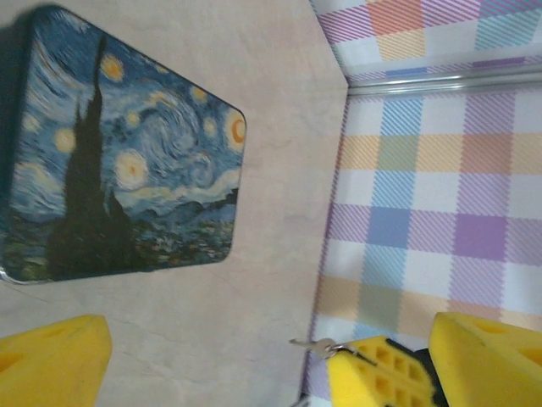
left-right and up-down from the gripper axis to the Starry Night tin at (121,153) (centimetres) = left by 8.1, then up by 1.7
forward gap from fingertips along the gripper's axis to the Starry Night tin (centimetres) = 11.1
